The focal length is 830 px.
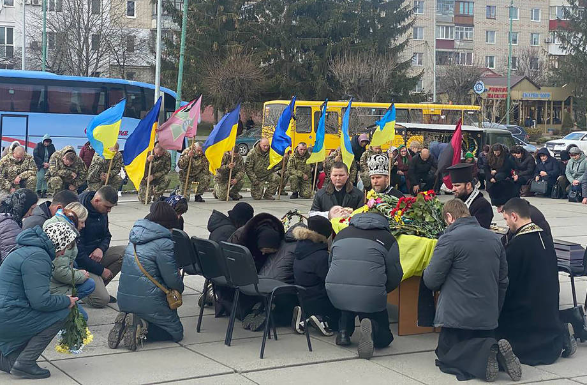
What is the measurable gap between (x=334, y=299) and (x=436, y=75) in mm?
65427

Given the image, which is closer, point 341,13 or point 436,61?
point 341,13

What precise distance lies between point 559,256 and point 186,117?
11271 mm

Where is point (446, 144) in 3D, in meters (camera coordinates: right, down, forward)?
(4.24, -1.33, 23.05)

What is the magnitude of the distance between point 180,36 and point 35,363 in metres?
46.5

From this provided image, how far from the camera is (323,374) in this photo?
7.07m

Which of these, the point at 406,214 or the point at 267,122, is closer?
the point at 406,214

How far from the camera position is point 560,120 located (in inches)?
2741

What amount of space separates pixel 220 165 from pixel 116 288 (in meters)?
9.00

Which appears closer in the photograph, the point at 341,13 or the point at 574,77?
the point at 341,13

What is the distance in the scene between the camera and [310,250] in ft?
26.6

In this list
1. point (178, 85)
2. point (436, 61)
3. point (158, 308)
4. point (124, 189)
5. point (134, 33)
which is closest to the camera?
point (158, 308)

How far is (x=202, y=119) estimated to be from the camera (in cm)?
5878

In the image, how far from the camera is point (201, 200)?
66.3 ft

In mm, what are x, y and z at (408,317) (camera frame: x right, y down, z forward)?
(1170, 1278, 8484)

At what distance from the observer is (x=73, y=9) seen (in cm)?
4678

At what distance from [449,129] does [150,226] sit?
19873 mm

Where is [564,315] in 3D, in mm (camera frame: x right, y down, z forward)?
(2639, 1194, 8094)

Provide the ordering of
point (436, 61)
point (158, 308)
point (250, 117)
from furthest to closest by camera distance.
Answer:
point (436, 61)
point (250, 117)
point (158, 308)

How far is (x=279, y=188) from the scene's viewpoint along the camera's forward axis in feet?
71.3

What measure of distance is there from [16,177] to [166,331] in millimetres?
11077

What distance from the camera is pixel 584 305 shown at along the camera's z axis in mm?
9812

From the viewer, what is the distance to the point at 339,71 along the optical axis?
47.8m
